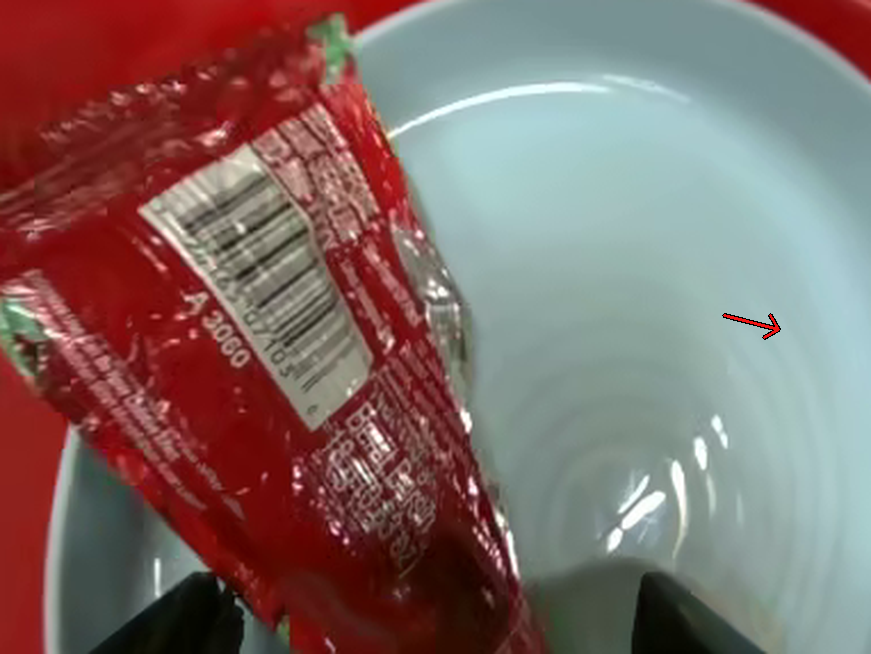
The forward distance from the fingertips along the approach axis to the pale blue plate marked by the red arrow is 7 centimeters.
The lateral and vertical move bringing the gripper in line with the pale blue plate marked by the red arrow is 7 centimeters to the right and 1 centimeter up.
